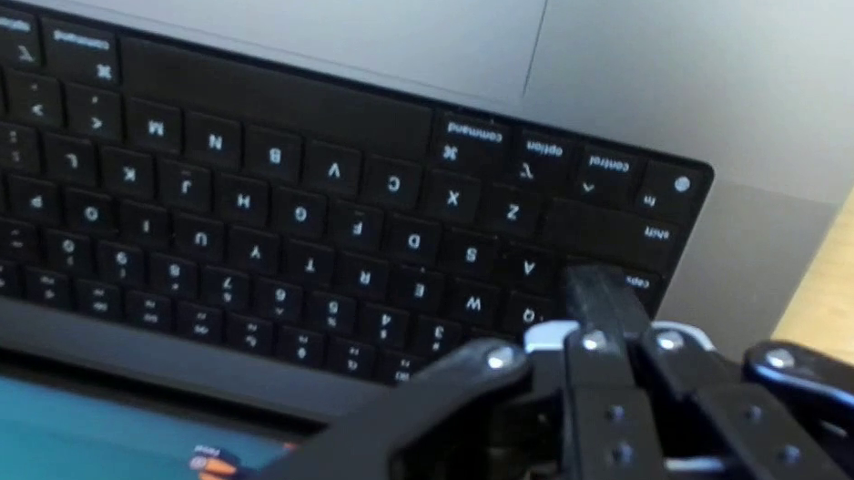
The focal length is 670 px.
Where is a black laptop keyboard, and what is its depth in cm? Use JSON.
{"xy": [158, 185], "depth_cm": 22.1}
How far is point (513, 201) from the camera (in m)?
0.208
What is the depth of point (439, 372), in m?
0.116
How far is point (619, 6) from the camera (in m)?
0.176
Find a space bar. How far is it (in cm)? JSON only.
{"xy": [207, 83], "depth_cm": 20.0}
